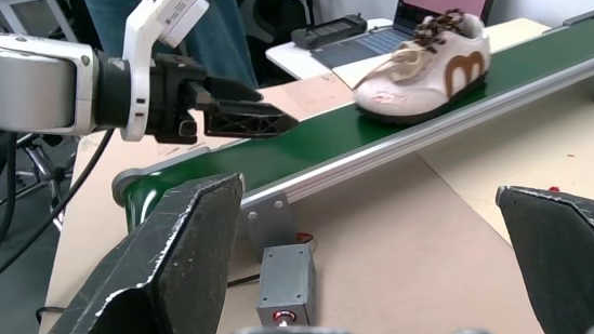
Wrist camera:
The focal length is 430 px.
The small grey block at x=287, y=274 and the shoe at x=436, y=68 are 0.236 meters apart.
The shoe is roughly 0.074 meters across.
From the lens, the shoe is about 0.408 meters away.
